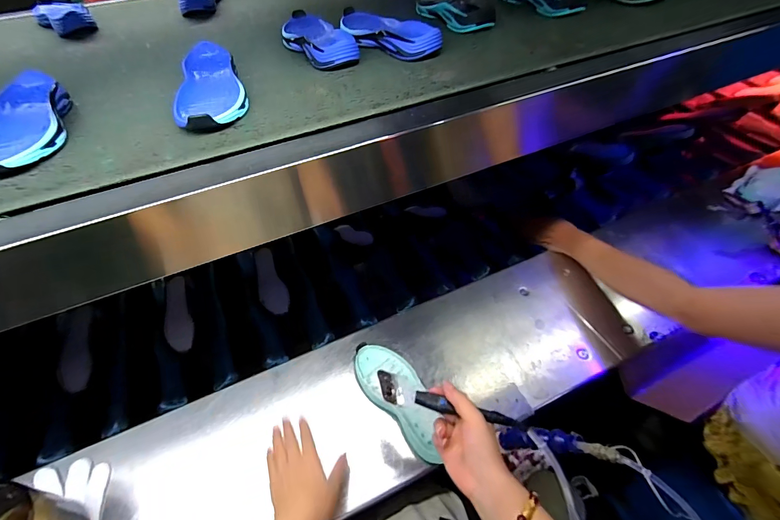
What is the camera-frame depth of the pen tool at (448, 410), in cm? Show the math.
Edges: (414, 396), (525, 430)
Real size parallel to the image plane ≈ 13.9 cm
Size in the image = sqrt((525 - 414)^2 + (430 - 396)^2) = 116 px
Focal length ≈ 370 px
Depth = focal length * real size / size in the image = 370 * 13.9 / 116 = 44.3 cm
